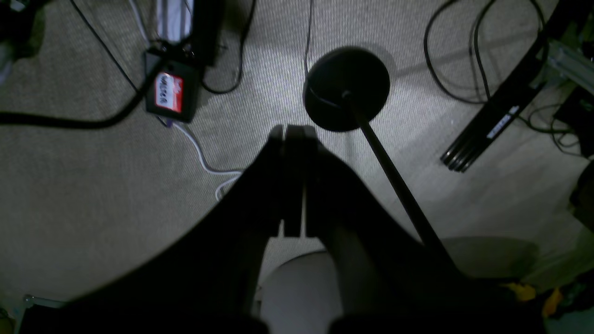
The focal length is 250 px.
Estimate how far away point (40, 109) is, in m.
0.61
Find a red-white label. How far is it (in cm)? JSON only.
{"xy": [168, 82], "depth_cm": 51.9}
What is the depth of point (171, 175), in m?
0.79
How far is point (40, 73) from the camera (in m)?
0.56
